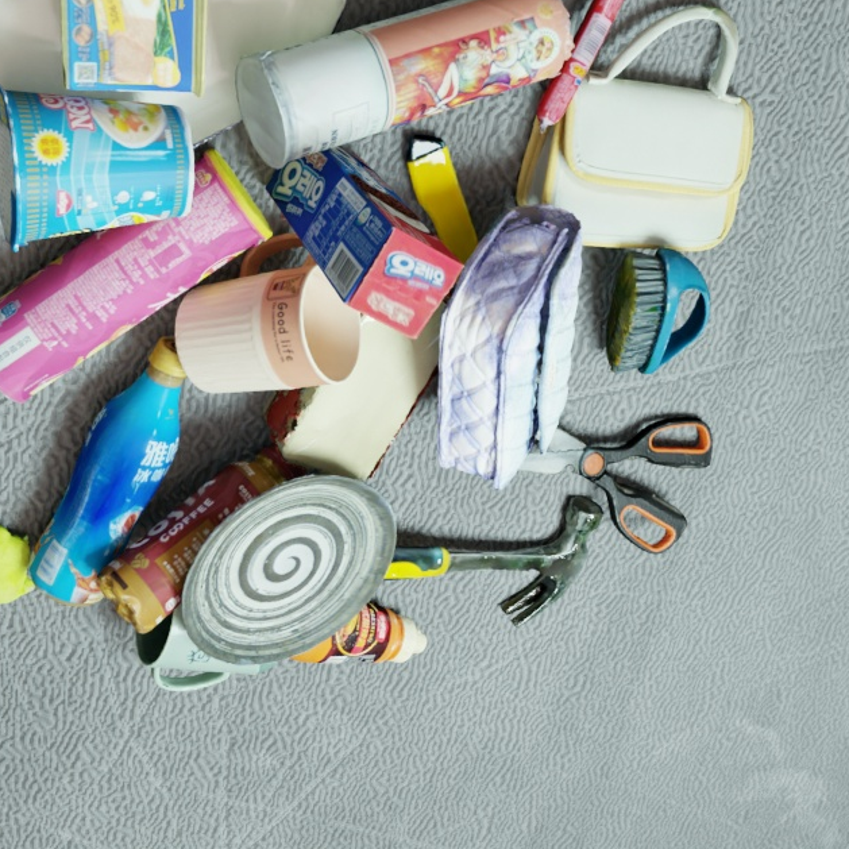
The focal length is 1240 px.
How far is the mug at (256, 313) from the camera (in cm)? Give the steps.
Edge pixels: (175, 319), (362, 318)
Actual size ≈ 13.1 cm
Apparent size = √((362 - 175)² + (319 - 318)²) = 187 px
Distance from the camera = focal length · actual size / apparent size = 1240 · 13.1 / 187 = 86.9 cm
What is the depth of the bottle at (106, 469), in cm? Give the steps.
Edge pixels: (177, 354), (55, 598)
Actual size ≈ 20.3 cm
Apparent size = √((177 - 55)² + (598 - 354)²) = 273 px
Distance from the camera = focal length · actual size / apparent size = 1240 · 20.3 / 273 = 92.2 cm
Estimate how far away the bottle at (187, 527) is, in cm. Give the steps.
Edge pixels: (278, 451), (116, 613)
Actual size ≈ 17.3 cm
Apparent size = √((278 - 116)² + (613 - 451)²) = 229 px
Distance from the camera = focal length · actual size / apparent size = 1240 · 17.3 / 229 = 93.7 cm
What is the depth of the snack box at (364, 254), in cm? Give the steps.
Edge pixels: (289, 161), (433, 315)
Actual size ≈ 13.5 cm
Apparent size = √((433 - 289)² + (315 - 161)²) = 211 px
Distance from the camera = focal length · actual size / apparent size = 1240 · 13.5 / 211 = 79.3 cm
